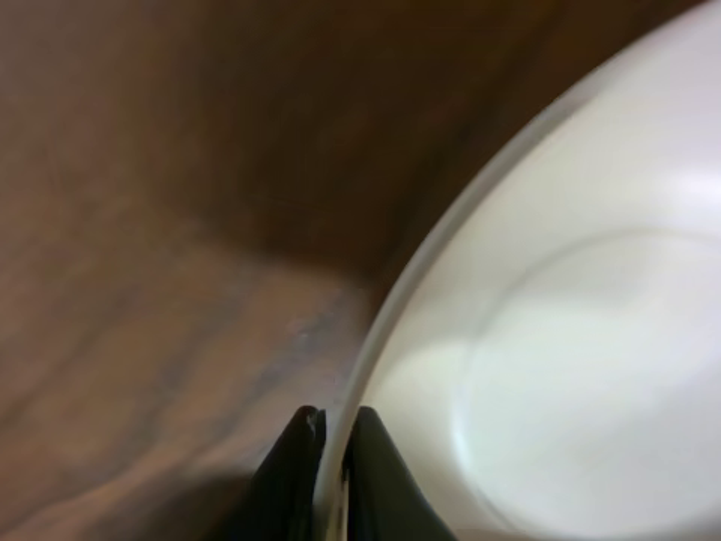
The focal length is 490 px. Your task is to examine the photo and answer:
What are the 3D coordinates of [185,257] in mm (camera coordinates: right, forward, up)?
(-53, 144, 4)

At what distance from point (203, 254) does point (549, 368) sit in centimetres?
10.4

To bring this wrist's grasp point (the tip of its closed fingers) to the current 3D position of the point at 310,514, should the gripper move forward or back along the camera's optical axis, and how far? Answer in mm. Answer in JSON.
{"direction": "back", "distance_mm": 21}

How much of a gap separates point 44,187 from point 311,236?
3.39 inches

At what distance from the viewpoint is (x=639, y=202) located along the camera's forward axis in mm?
128

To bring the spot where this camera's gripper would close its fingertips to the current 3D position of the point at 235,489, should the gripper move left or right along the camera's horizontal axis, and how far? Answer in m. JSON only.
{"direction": "left", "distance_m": 0.034}

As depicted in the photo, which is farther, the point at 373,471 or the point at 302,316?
the point at 302,316

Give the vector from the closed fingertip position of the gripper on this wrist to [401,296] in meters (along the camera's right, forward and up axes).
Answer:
(0.018, 0.043, 0.027)

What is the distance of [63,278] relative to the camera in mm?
148

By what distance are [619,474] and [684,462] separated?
0.017 meters

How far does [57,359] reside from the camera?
6.01 inches

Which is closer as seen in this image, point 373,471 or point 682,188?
point 373,471

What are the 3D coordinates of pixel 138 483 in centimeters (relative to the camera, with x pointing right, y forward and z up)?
(-7.4, 15.7, -7.1)

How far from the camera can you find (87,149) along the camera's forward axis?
142mm

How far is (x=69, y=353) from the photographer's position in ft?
0.499

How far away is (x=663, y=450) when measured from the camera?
0.142 metres

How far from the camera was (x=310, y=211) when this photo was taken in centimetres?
13.8

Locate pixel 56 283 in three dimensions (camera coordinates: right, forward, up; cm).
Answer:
(-9.7, 14.9, -0.4)

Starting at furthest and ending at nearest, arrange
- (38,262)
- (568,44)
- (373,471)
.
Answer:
(38,262) > (568,44) > (373,471)

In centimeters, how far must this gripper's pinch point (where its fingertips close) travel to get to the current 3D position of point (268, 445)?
6.3

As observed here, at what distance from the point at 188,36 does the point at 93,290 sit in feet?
0.269

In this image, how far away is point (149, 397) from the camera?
0.152 metres

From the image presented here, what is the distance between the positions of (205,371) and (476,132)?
0.106 meters

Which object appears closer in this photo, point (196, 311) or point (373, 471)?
point (373, 471)

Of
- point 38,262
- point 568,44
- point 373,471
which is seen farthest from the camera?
point 38,262

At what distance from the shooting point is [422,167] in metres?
0.134

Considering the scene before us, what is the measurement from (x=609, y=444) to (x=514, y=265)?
0.196ft
